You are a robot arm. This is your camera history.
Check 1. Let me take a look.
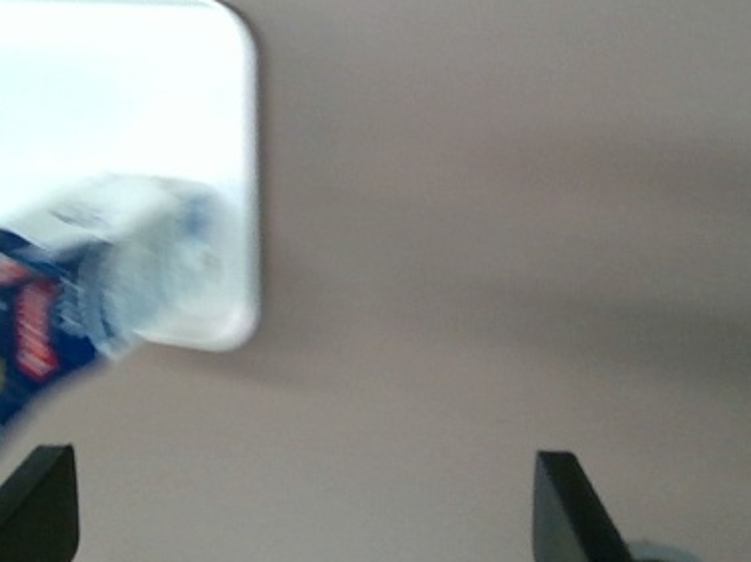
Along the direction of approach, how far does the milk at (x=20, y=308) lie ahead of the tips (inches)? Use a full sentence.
The approach-axis offset between the TCP and the milk at (x=20, y=308) is 7.0 inches.
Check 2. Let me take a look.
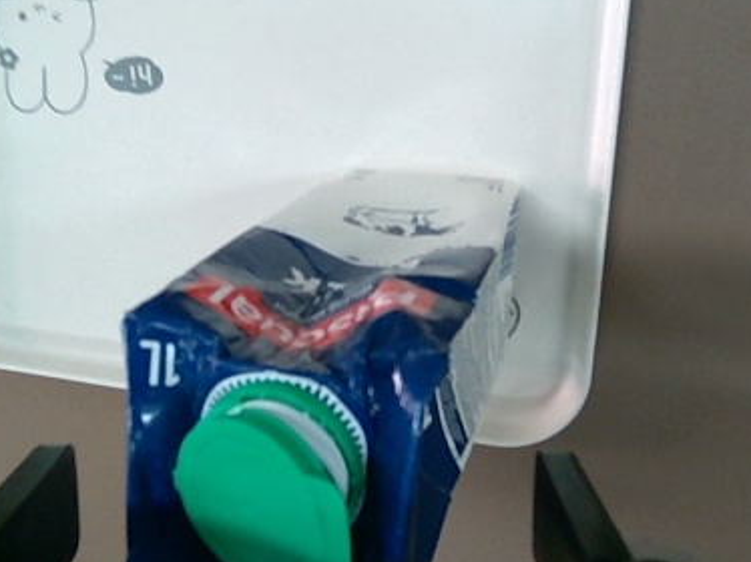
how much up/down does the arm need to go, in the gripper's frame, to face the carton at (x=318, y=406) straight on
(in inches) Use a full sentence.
Relative to where the jaws point in the wrist view, the carton at (x=318, y=406) is 1.0 inches up.
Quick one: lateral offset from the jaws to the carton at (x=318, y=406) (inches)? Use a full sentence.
The lateral offset of the carton at (x=318, y=406) from the gripper fingertips is 0.1 inches to the right.
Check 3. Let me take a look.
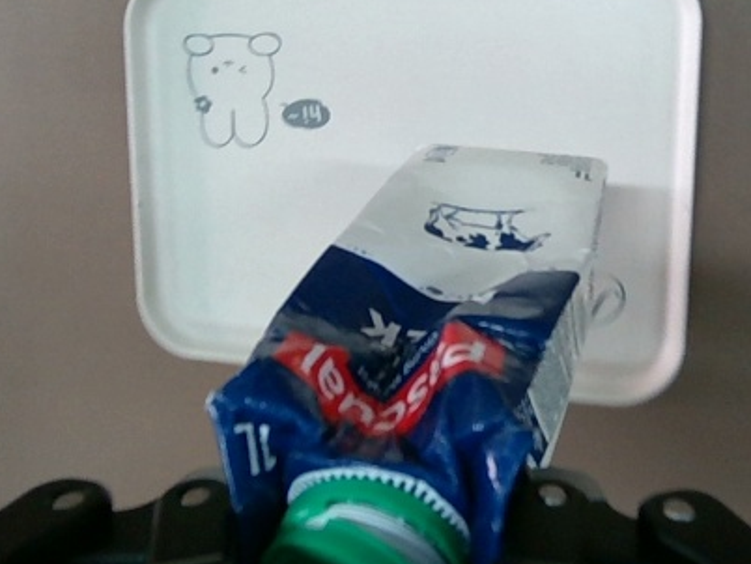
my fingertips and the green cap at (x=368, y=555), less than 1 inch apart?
No
